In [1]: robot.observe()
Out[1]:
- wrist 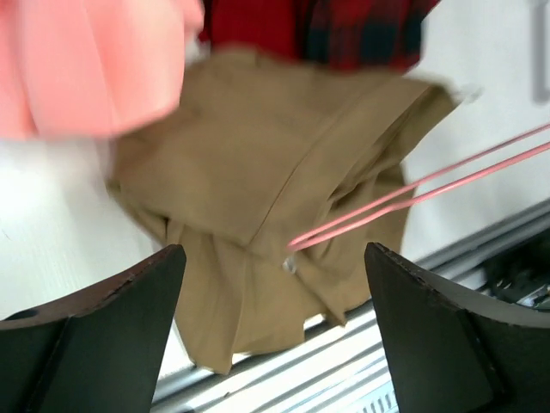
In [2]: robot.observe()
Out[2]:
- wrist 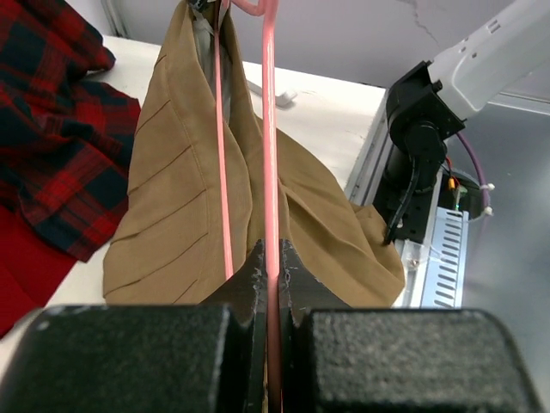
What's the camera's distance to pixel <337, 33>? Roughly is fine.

670 mm

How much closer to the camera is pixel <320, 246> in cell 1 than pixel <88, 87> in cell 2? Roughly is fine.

274 mm

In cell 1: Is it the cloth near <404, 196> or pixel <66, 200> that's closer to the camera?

pixel <66, 200>

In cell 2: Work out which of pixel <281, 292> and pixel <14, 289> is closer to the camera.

pixel <281, 292>

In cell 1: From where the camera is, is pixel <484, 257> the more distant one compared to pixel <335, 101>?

yes

